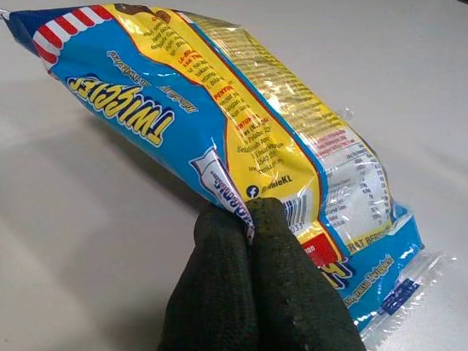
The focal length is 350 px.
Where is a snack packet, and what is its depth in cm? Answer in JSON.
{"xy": [220, 135], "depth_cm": 10.2}
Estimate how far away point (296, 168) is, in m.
0.111
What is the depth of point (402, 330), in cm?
11.7
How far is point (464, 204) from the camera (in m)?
0.174
